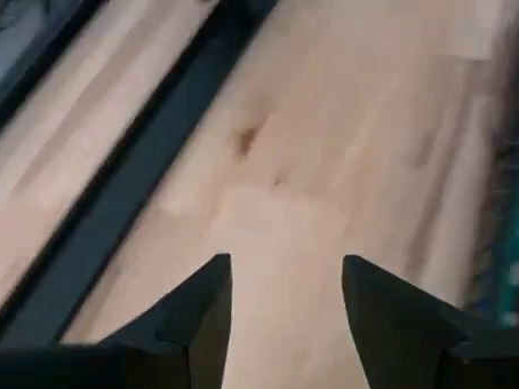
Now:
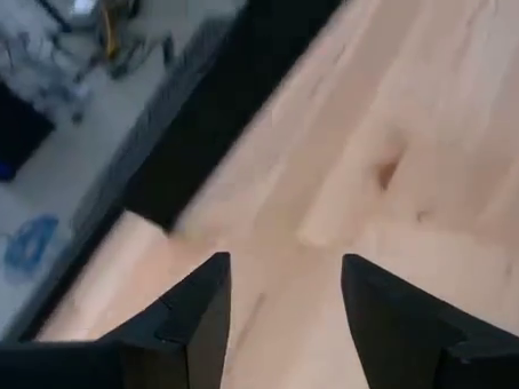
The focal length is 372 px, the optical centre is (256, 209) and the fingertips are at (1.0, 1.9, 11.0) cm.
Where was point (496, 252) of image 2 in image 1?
[339, 214]
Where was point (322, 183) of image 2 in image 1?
[186, 151]
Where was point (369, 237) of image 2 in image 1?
[229, 204]
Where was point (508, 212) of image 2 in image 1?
[351, 177]
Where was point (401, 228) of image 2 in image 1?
[259, 195]
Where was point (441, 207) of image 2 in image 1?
[295, 175]
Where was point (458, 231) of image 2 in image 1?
[309, 197]
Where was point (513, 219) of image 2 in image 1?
[355, 183]
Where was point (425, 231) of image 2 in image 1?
[281, 198]
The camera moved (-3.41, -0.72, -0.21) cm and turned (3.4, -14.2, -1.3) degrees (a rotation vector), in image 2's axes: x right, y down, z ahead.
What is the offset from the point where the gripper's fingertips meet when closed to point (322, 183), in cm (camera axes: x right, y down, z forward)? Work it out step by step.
In image 1: (186, 151)
Lens distortion: small
Corrected for the turn = (186, 151) rotated by (-3.4, 14.2, 1.3) degrees = (280, 174)
Parallax in x = 280 - 322 = -42 px
Pixels from centre = 280 - 256 = 24 px
Depth = (focal length * move right - pixels from centre * move ahead) / parallax = (372 * (-3.41) - 24 * (-0.21)) / (-42) = (-1268.52 - (-5.04)) / (-42) = -1263.48 / (-42) = 30.1 cm
Right of the camera = (x - centre x) * depth / focal length = (322 - 256) * 30.1 / 372 = 5.3 cm
Down from the camera = (y - centre y) * depth / focal length = (183 - 209) * 30.1 / 372 = -2.1 cm
Offset = (right, down, depth) - fingertips = (5.3, -2.1, 30.1) - (1.0, 1.9, 11.0) = (4.3, -4.0, 19.1) cm
Between the fingers? no
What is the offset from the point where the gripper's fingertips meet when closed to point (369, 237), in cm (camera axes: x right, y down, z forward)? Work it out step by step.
In image 1: (229, 204)
Lens distortion: small
Corrected for the turn = (229, 204) rotated by (-3.4, 14.2, 1.3) degrees = (322, 227)
Parallax in x = 322 - 369 = -47 px
Pixels from centre = 322 - 256 = 66 px
Depth = (focal length * move right - pixels from centre * move ahead) / parallax = (372 * (-3.41) - 66 * (-0.21)) / (-47) = (-1268.52 - (-13.86)) / (-47) = -1254.66 / (-47) = 26.7 cm
Right of the camera = (x - centre x) * depth / focal length = (369 - 256) * 26.7 / 372 = 8.1 cm
Down from the camera = (y - centre y) * depth / focal length = (237 - 209) * 26.7 / 372 = 2.0 cm
Offset = (right, down, depth) - fingertips = (8.1, 2.0, 26.7) - (1.0, 1.9, 11.0) = (7.1, 0.1, 15.7) cm
Between the fingers? no
